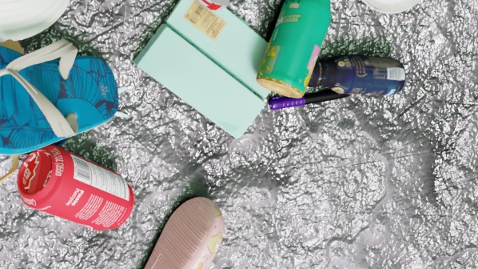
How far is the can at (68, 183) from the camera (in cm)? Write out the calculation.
Endpoints: (18, 168), (133, 207)
Actual size: about 14.5 cm
Size in the image = sqrt((133 - 18)^2 + (207 - 168)^2) = 121 px
Focal length: about 730 px
Depth = focal length * actual size / size in the image = 730 * 14.5 / 121 = 87.5 cm
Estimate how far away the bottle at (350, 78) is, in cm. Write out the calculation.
Endpoints: (312, 71), (405, 79)
Actual size: about 13.2 cm
Size in the image = sqrt((405 - 312)^2 + (79 - 71)^2) = 93 px
Depth = focal length * actual size / size in the image = 730 * 13.2 / 93 = 103.6 cm
